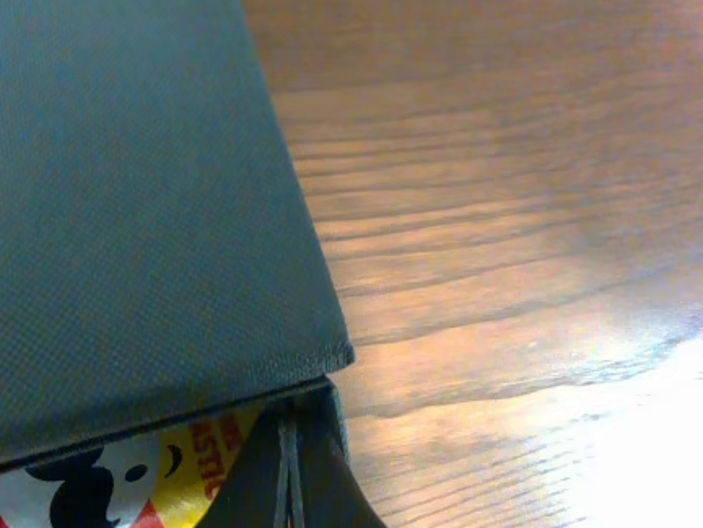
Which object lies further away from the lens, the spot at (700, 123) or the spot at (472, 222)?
spot at (700, 123)

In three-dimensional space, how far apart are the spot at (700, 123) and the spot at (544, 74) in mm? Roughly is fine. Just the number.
76

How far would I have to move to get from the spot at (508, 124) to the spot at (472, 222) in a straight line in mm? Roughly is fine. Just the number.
36

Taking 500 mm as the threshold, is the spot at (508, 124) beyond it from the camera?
No

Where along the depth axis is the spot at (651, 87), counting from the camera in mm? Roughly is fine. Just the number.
213

